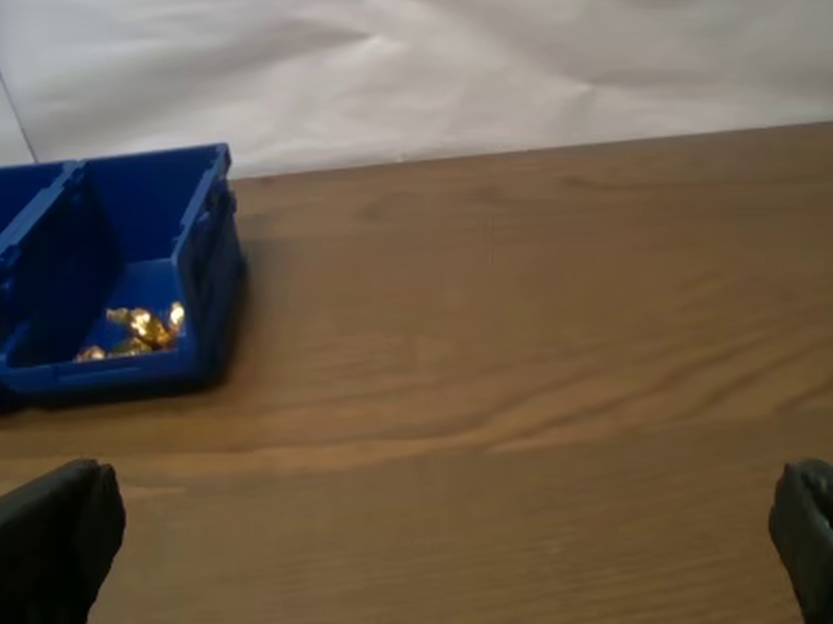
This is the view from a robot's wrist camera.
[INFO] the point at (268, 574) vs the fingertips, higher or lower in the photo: lower
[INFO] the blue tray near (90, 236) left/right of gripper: left
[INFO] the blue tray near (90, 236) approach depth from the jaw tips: 31 centimeters
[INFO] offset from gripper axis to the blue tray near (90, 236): 24 centimeters left, 13 centimeters down
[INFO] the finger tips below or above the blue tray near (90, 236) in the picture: below
